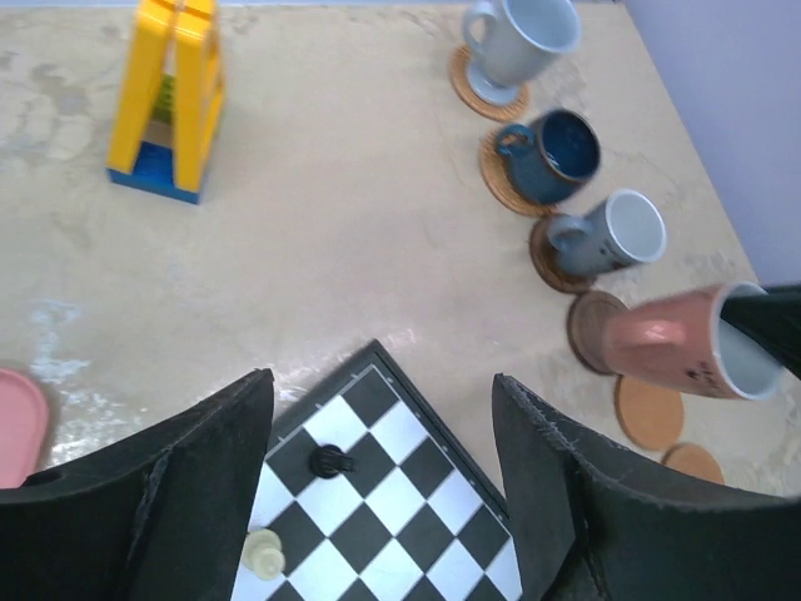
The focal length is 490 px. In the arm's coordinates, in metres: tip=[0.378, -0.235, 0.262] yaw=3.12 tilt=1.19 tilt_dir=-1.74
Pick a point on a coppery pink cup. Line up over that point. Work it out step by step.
Coppery pink cup: pixel (668, 344)
Where the gripper would land: (284, 433)
Gap right in the picture ≈ 0.188 m
Gap up in the picture ≈ 0.042 m
Picture right, in the arm's axes = (cos(yaw), sin(yaw)) = (cos(3.12), sin(3.12)) = (-1.000, 0.022)
Picture up, in the arm's axes = (-sin(yaw), cos(yaw)) = (-0.022, -1.000)
Move = gap right × picture right + gap up × picture up = 0.188 × (-1.000, 0.022) + 0.042 × (-0.022, -1.000) = (-0.189, -0.038) m
Goal = tip + move = (0.378, -0.235) + (-0.189, -0.038) = (0.189, -0.273) m
Length of the move = √((-0.189)² + (-0.038)²) = 0.193 m
Already lined up (within 0.02 m)? 0.193 ≥ 0.02, so no
